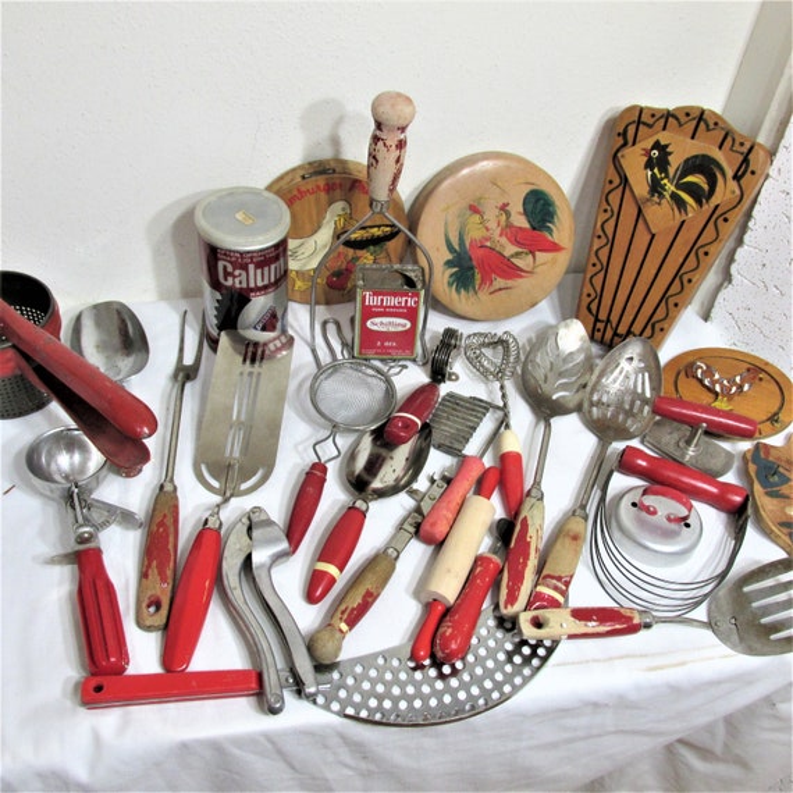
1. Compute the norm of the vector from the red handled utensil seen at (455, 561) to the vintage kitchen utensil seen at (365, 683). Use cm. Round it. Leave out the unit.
11
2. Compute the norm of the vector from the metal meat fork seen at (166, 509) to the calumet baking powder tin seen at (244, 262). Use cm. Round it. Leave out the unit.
20
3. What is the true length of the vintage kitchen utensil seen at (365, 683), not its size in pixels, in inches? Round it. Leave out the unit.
13
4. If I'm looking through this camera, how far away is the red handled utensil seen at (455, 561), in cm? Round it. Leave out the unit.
92
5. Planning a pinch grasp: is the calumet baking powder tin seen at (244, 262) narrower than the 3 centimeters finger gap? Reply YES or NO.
NO
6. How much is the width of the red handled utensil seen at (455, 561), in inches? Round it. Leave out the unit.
1
